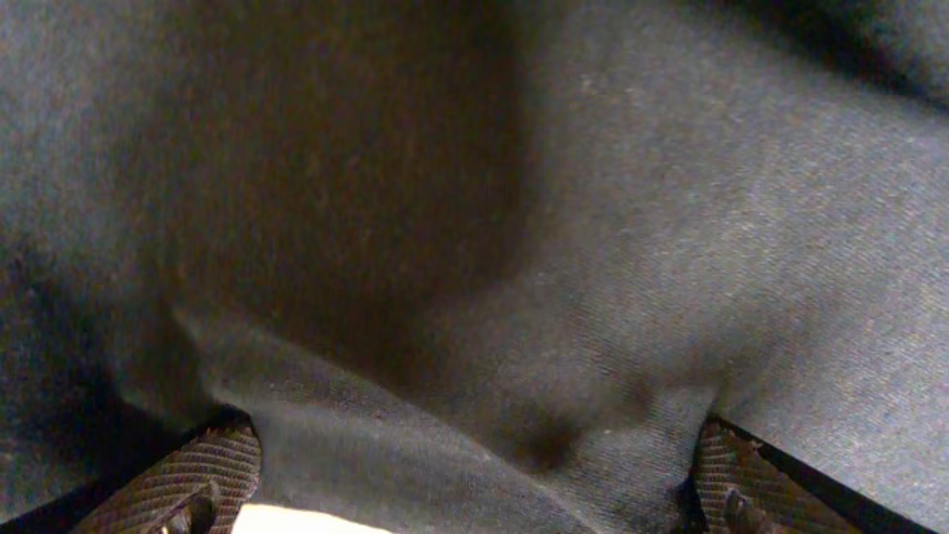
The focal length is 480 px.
[request] Tell me whether the black garment at (476, 232) is above or below the gripper axis in the wrist view, and how far. No need to be exact.
[reply] 0.04 m up
